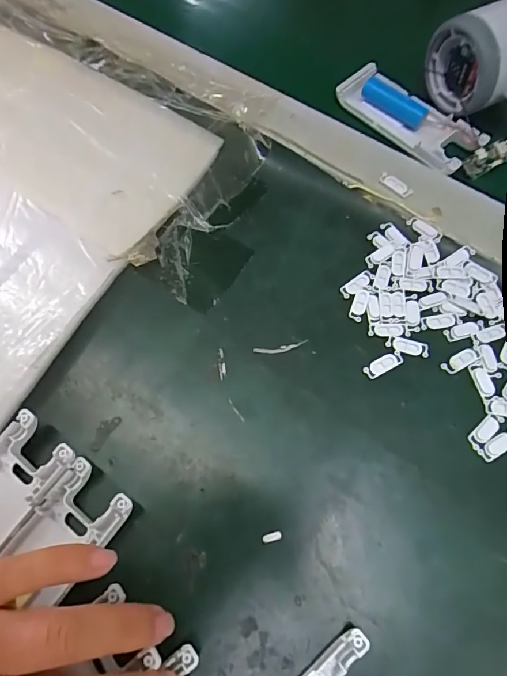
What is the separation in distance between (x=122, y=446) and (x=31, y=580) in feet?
0.26

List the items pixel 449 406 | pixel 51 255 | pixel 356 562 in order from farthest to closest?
1. pixel 51 255
2. pixel 449 406
3. pixel 356 562

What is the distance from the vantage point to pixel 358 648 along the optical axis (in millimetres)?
197

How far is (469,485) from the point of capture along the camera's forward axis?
0.760ft

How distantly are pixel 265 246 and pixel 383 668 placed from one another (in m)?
0.23

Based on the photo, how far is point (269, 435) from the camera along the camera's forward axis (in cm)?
24.4

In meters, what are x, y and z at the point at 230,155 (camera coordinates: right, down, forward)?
(-0.016, -0.128, 0.312)

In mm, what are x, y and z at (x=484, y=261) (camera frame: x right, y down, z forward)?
(141, -47, 272)

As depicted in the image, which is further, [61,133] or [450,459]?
[61,133]

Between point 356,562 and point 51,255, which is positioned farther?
point 51,255

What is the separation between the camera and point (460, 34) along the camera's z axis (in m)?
0.29

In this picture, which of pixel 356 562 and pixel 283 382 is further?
pixel 283 382

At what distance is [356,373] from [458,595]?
11.8 centimetres

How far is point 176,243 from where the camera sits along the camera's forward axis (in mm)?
293

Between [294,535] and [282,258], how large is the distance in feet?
0.54

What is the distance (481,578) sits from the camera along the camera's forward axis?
21.5 cm

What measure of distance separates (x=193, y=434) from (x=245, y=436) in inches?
1.14

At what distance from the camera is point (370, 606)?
21.2 centimetres

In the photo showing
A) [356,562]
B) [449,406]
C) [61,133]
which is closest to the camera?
[356,562]

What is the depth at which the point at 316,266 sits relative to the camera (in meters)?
0.28

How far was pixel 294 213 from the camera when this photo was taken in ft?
0.98

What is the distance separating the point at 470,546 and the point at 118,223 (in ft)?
0.89

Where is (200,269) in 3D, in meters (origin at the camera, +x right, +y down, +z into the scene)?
(-0.034, -0.044, 0.283)
